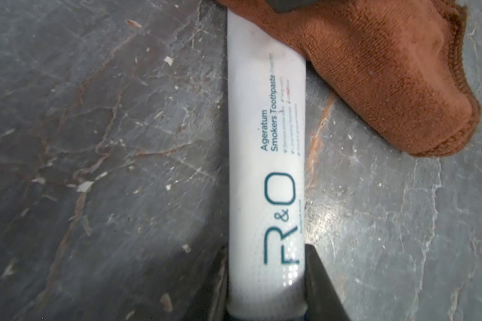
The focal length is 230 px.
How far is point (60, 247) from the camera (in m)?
0.09
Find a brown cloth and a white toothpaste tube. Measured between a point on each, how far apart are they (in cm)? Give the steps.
Brown cloth: pixel (379, 39), depth ≈ 11.1 cm
White toothpaste tube: pixel (265, 76), depth ≈ 10.7 cm
Offset in the image plane ≈ 5.9 cm
Depth offset = 11.1 - 10.7 = 0.4 cm
Distance = √(offset in the image plane² + depth offset²) = √(5.9² + 0.4²) = 5.9 cm
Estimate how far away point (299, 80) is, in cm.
11.6
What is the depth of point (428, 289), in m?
0.12
